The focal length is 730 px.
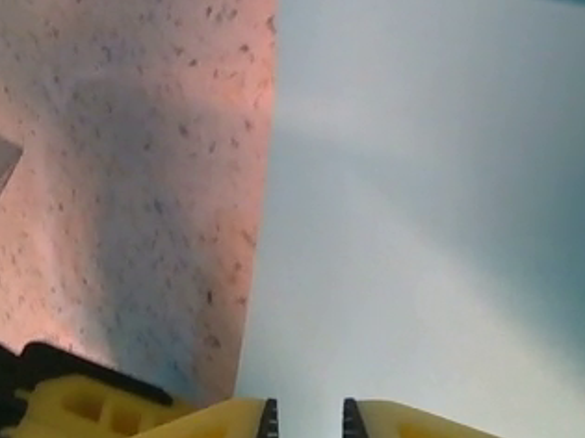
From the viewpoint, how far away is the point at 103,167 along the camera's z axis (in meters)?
0.217

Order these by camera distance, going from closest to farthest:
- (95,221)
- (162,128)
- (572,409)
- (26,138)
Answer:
(572,409) < (162,128) < (95,221) < (26,138)

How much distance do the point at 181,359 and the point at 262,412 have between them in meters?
0.122

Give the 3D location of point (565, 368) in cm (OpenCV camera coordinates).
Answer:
(4.1, 2.2, 11.0)

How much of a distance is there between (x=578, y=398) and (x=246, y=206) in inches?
3.22

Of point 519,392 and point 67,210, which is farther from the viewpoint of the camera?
point 67,210

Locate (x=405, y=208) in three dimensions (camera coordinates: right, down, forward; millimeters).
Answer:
(20, -2, 128)

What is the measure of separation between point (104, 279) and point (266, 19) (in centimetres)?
11.7

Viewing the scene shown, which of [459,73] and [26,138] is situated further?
[26,138]

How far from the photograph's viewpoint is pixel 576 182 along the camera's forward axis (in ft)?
0.335

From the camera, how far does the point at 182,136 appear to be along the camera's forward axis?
179 mm

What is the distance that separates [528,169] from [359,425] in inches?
1.86

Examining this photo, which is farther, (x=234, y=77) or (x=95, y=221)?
(x=95, y=221)

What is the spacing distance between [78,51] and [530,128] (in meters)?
0.151

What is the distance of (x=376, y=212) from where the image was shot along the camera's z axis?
5.26 inches

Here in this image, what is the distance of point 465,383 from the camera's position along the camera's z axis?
126mm

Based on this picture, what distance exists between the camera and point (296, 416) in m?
0.167

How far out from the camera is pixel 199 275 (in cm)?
18.7

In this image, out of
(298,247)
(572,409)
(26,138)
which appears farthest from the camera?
(26,138)

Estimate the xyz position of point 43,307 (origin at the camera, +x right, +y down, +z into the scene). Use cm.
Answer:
(-9.5, 3.3, 28.0)

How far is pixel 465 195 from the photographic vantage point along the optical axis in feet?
0.385

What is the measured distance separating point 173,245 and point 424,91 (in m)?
0.096

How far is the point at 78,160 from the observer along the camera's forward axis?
229 millimetres
